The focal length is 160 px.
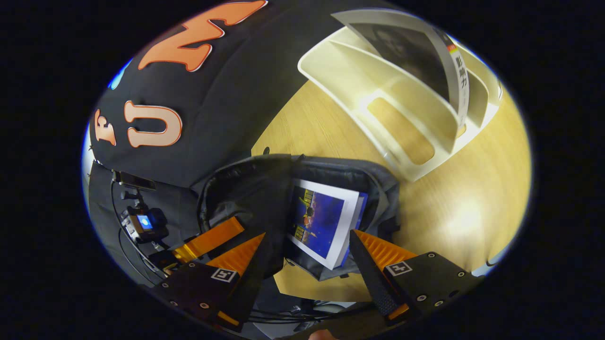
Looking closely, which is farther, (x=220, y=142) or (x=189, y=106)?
(x=220, y=142)

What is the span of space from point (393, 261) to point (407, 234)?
0.542ft

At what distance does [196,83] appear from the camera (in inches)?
11.94

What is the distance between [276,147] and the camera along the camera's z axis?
1.813 feet

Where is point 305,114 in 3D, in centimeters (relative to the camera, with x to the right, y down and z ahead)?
(0.7, -21.3, 45.0)

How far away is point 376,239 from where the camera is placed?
0.114m

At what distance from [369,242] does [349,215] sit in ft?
0.359

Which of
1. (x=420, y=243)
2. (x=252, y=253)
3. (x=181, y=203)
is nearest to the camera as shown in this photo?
(x=252, y=253)

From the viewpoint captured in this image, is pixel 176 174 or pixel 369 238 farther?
pixel 176 174

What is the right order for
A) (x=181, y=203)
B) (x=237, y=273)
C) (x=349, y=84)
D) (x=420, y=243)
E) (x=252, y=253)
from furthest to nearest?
(x=181, y=203)
(x=349, y=84)
(x=420, y=243)
(x=252, y=253)
(x=237, y=273)

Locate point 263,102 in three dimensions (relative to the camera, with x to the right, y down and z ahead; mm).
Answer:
(-157, -316, 513)

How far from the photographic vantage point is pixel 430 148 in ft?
0.589

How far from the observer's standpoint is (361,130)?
293 mm

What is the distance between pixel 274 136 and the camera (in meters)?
0.582

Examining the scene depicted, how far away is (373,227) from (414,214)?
75 millimetres

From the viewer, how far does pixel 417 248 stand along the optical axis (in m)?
0.168

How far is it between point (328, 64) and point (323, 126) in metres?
0.202

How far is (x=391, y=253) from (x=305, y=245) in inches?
9.15

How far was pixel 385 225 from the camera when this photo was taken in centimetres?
20.8

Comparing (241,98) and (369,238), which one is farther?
(241,98)

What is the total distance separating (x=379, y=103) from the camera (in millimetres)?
256

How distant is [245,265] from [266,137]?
2.035ft

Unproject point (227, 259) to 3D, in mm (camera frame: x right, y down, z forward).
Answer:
(-58, 74, 88)
